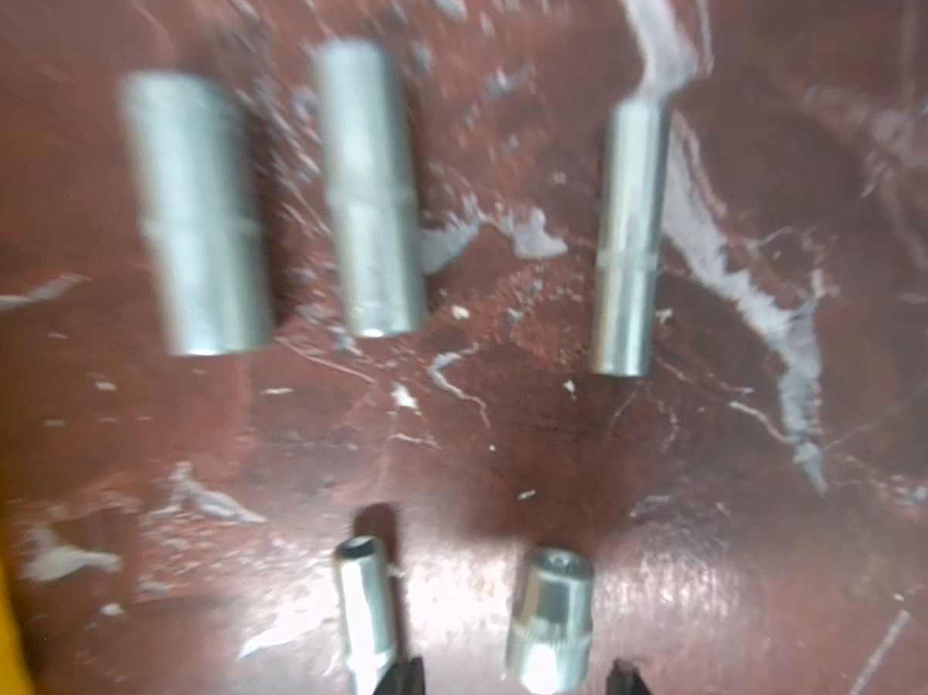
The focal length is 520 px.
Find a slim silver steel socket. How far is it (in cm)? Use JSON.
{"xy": [181, 119], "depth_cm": 9.3}
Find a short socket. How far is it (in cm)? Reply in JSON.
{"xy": [548, 648], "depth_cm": 11.9}
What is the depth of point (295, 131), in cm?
10.9
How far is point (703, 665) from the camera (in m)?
0.127
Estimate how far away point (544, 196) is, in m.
0.109
